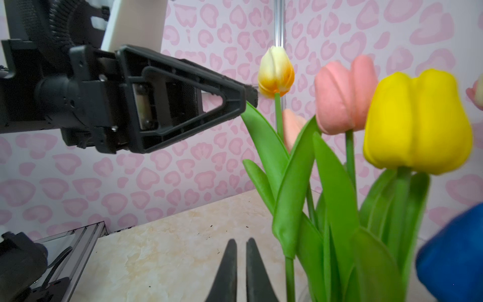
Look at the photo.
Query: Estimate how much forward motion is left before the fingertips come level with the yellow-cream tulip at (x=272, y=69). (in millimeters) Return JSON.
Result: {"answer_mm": 85}
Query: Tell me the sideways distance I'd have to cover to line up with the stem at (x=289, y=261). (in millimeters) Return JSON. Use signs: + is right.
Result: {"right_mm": 29}
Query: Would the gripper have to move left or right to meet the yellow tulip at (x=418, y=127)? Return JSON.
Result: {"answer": "right"}
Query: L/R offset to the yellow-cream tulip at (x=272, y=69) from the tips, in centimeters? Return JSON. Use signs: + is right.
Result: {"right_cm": 2.8}
